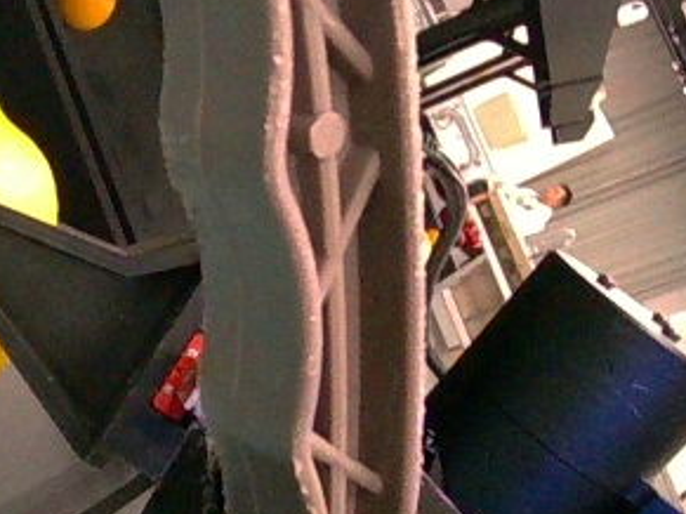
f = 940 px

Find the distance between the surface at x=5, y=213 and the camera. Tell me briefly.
0.192m or so.
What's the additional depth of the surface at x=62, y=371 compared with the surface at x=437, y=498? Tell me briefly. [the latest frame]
Close to 0.114m.
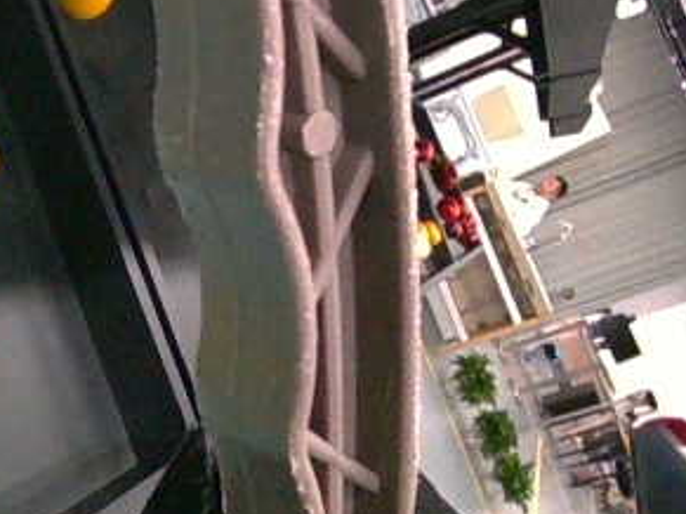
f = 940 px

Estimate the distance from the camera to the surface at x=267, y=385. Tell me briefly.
Depth: 0.069m.
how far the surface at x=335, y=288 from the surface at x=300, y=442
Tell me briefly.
My estimate is 0.012m.
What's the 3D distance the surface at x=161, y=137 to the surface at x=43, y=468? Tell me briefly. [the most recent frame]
Approximately 0.756m.
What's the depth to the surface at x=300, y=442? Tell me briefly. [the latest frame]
0.068m, roughly.
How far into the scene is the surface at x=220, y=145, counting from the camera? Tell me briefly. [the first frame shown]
Roughly 0.068m from the viewpoint.
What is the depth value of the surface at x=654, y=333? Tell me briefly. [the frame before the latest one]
The depth is 0.235m.
